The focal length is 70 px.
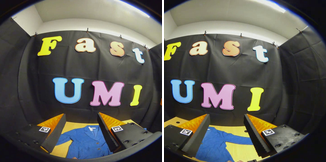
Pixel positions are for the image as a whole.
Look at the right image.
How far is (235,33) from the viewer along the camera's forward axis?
0.769 m

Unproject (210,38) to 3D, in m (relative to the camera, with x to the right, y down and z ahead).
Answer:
(-0.357, -0.578, 0.644)

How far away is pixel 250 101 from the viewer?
752 mm

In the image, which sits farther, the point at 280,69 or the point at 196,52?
the point at 280,69

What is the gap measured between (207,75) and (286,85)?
0.965 m

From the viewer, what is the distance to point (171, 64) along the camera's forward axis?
0.493 meters

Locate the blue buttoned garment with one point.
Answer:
(215,144)

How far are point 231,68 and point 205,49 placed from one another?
0.376m

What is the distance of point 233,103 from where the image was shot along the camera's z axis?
702 millimetres

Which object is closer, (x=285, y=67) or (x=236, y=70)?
(x=236, y=70)

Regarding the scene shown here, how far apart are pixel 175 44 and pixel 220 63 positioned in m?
0.749

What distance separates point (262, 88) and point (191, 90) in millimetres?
763

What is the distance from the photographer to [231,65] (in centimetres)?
69.3

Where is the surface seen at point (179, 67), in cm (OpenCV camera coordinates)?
(-70.0, -18.0, 53.5)

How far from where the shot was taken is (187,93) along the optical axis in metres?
0.573

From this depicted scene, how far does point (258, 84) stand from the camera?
0.771 m

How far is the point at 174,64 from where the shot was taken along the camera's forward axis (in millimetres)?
511
